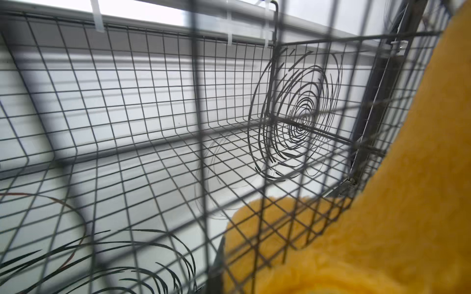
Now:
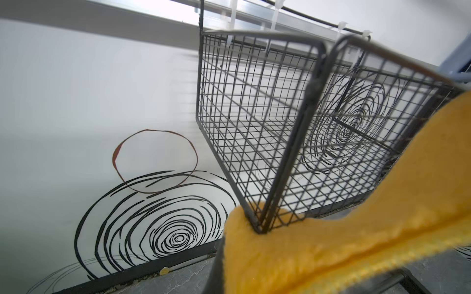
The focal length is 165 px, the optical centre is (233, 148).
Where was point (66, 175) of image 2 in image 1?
out of view
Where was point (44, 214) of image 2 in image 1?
out of view
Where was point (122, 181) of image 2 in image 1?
out of view
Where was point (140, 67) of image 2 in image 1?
out of view
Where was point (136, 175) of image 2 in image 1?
out of view
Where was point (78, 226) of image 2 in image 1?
out of view
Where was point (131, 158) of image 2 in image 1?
out of view
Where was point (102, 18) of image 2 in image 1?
out of view
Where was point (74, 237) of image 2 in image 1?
out of view
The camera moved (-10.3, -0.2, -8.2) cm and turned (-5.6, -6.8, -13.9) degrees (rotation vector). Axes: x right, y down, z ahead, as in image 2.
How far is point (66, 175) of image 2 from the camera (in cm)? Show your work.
Match in image 1: out of view, so can't triangulate
Estimated depth: about 21.5 cm
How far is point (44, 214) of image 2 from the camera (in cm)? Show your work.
Match in image 1: out of view, so can't triangulate
Estimated depth: about 22.6 cm
